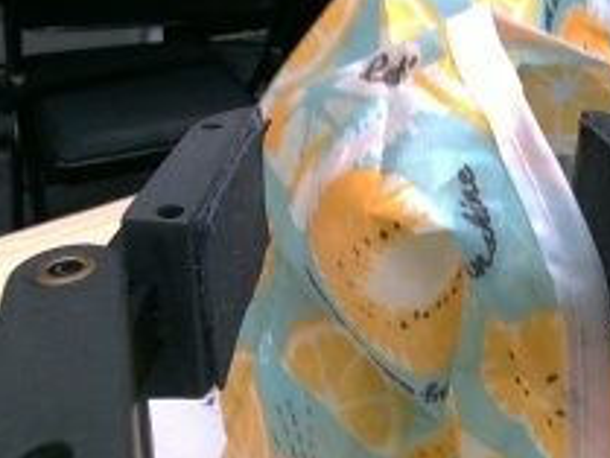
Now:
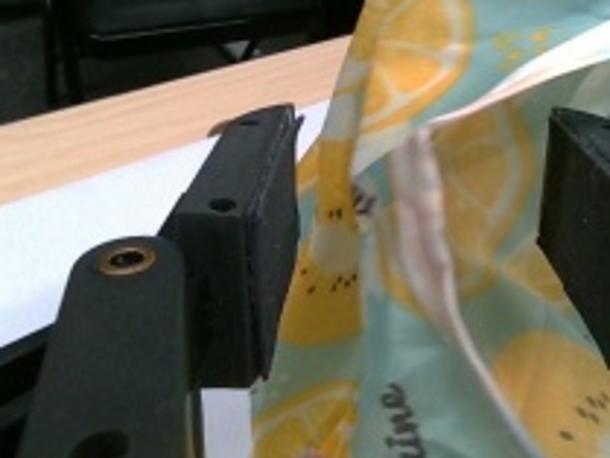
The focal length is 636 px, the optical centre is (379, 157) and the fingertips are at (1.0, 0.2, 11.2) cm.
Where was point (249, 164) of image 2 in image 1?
[139, 239]
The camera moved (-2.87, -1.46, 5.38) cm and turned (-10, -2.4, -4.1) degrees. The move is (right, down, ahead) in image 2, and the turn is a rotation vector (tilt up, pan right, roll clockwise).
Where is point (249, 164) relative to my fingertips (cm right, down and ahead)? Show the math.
Same point in image 1: (139, 239)
Lens distortion: small
Without the rotation = (139, 239) rotated by (10, 2.4, 4.1) degrees = (169, 111)
Parallax in x = 169 - 249 = -80 px
Pixels from centre = 169 - 379 = -210 px
Depth = (focal length * move right - pixels from centre * move ahead) / parallax = (636 * (-2.87) - (-210) * 5.38) / (-80) = (-1825.32 - (-1129.8)) / (-80) = -695.52 / (-80) = 8.7 cm
Right of the camera = (x - centre x) * depth / focal length = (249 - 379) * 8.7 / 636 = -1.8 cm
Down from the camera = (y - centre y) * depth / focal length = (164 - 157) * 8.7 / 636 = 0.1 cm
From the fingertips = (right, down, depth) - fingertips = (-1.8, 0.1, 8.7) - (1.0, 0.2, 11.2) = (-2.8, -0.1, -2.5) cm
Is that point where the fingertips would close? maybe
